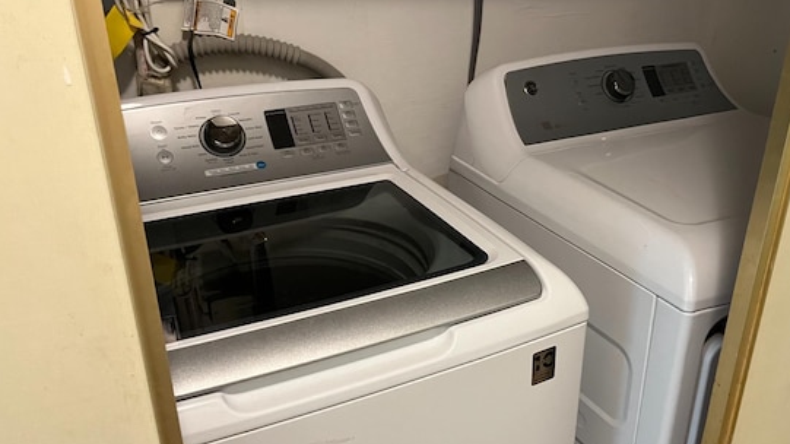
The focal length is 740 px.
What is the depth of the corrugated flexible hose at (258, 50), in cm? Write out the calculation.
Opposite edges: (170, 47), (334, 66)
True span ≈ 30.6 cm
Apparent span = √((334 - 170)² + (66 - 47)²) = 165 px
Depth = focal length · true span / apparent span = 740 · 30.6 / 165 = 137.2 cm
